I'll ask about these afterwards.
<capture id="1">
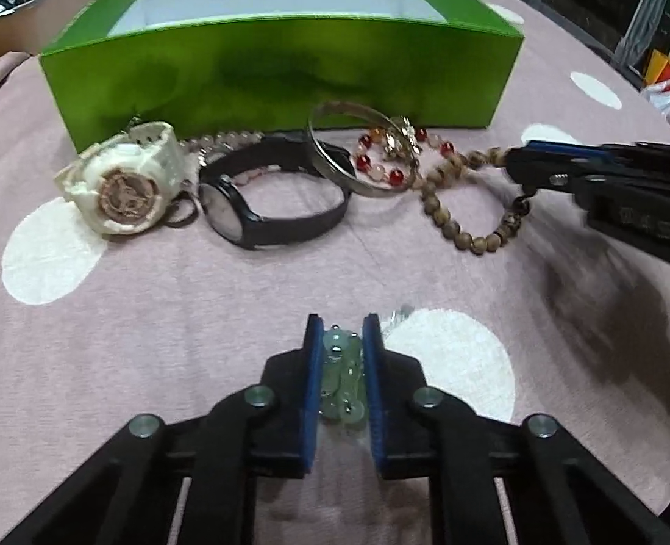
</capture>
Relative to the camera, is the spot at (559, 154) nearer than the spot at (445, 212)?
yes
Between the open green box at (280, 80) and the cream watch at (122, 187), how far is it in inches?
3.8 inches
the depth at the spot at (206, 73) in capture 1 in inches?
6.4 inches
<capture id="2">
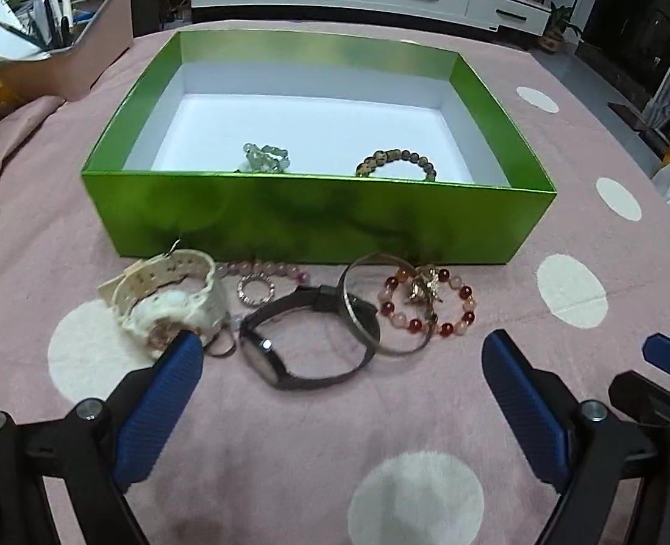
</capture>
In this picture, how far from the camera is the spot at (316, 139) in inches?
12.1 inches
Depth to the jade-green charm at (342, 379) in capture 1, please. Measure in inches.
4.9 inches
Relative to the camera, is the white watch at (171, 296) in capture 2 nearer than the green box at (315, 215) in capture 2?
yes
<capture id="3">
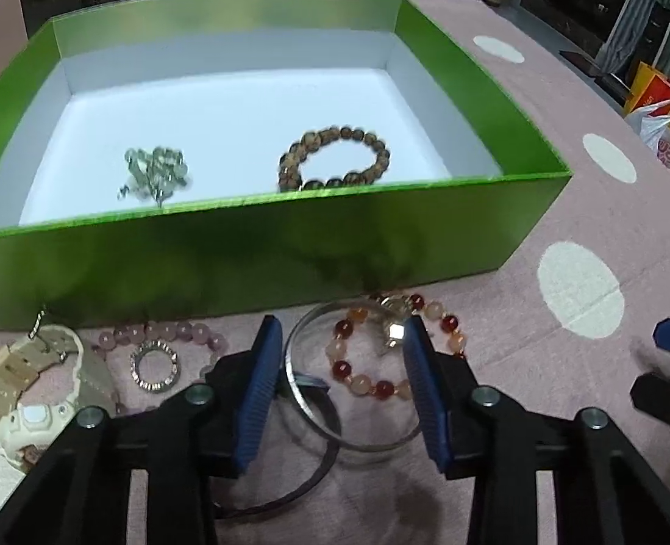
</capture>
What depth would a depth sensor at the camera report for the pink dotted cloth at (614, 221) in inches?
9.1 inches
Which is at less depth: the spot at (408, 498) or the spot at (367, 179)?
the spot at (408, 498)
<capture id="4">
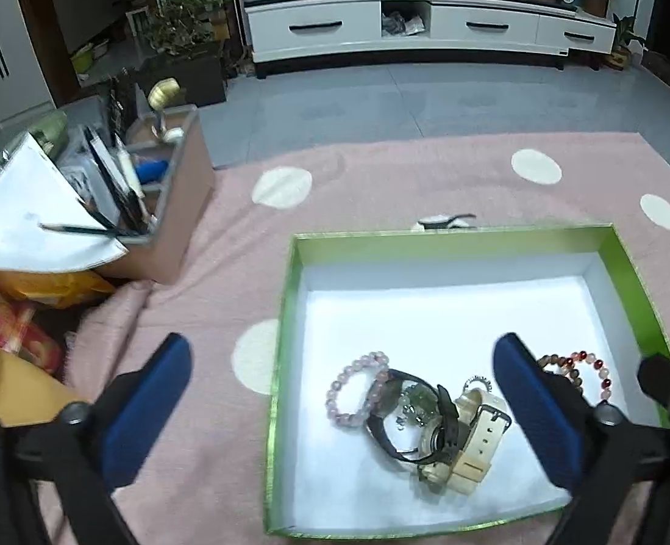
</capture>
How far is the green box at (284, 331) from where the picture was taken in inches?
9.3 inches
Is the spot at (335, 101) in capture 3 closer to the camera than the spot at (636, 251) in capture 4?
yes
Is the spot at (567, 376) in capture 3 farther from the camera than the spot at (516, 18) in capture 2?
no
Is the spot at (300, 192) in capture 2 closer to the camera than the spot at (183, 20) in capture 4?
yes
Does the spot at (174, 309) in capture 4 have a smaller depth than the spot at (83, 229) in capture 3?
no
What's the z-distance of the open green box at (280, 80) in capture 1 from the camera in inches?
6.9 inches
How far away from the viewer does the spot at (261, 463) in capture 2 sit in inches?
6.6 inches
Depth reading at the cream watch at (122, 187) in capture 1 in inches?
5.6 inches
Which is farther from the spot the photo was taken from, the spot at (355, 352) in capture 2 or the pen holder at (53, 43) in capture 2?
the pen holder at (53, 43) in capture 2
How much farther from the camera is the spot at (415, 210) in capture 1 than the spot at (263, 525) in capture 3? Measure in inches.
2.7 inches
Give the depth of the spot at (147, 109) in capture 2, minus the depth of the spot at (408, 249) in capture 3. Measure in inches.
3.6 inches
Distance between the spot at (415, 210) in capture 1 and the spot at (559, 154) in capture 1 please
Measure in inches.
3.1 inches
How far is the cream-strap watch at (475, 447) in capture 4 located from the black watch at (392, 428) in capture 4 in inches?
3.0 inches
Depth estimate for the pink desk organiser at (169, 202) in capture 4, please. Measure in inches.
12.9 inches
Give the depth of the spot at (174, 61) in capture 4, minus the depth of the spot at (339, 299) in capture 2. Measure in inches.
45.3 inches
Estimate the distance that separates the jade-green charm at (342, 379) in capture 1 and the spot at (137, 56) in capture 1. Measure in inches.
6.9 inches
